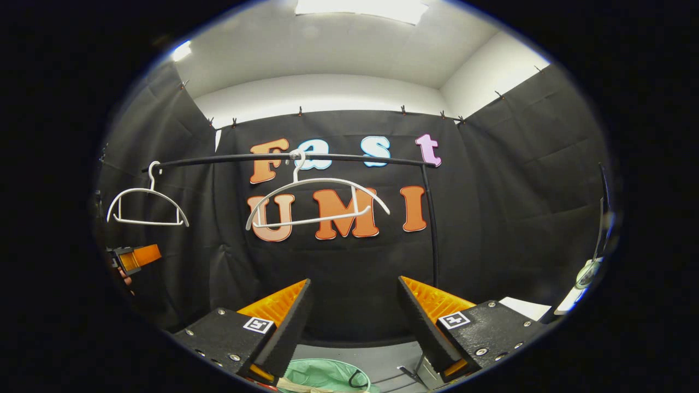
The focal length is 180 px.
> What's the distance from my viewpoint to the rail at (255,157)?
The camera is separated from the rail at (255,157) by 38.3 centimeters.
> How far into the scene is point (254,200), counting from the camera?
The distance between the lens and point (254,200) is 100.8 centimeters.
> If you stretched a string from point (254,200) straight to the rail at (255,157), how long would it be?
The distance from point (254,200) to the rail at (255,157) is 74.1 centimeters.
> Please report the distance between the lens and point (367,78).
Measured from the camera, point (367,78) is 181.4 centimeters away.
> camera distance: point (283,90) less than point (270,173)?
No
